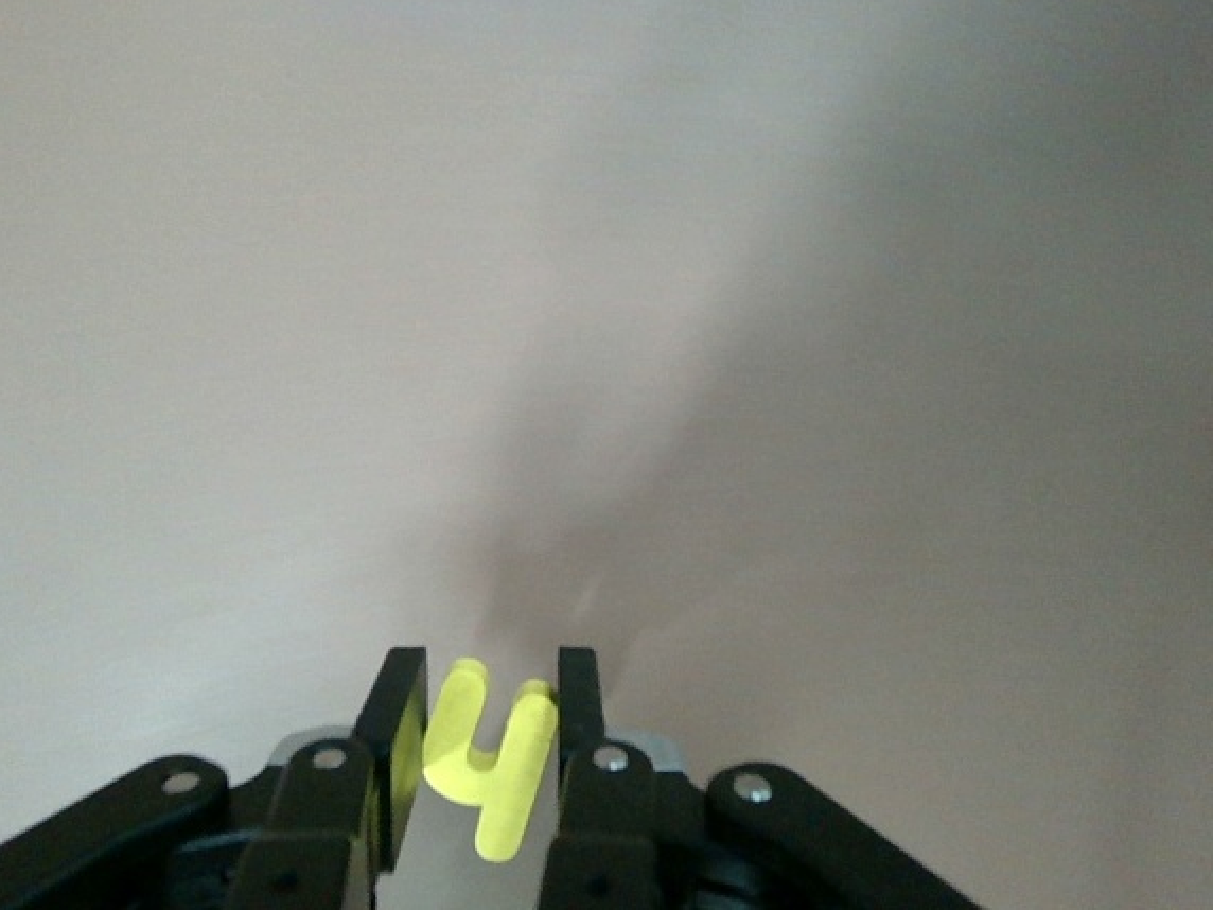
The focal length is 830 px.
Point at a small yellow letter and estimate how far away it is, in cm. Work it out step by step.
Location: (490, 768)
Edges: (424, 740), (541, 779)
Size in pixels = √((541 - 424)² + (779 - 740)²) = 123 px
True size ≈ 2.2 cm
Depth = focal length × true size / size in pixels = 830 × 2.2 / 123 = 14.8 cm
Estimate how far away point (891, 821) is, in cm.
18.5
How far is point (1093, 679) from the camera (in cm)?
18.2
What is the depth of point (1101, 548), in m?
0.181
